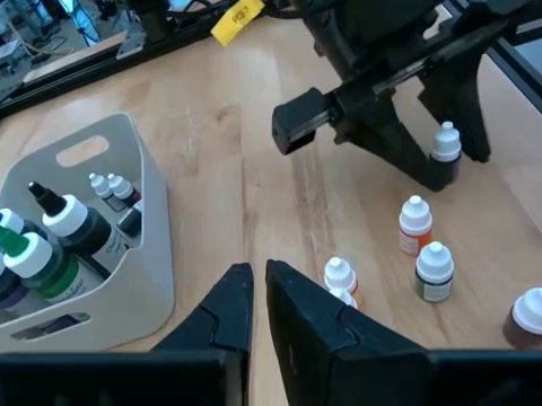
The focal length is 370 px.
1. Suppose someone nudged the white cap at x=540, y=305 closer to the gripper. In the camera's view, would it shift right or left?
Left
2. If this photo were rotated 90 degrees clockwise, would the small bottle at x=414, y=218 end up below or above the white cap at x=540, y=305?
Above
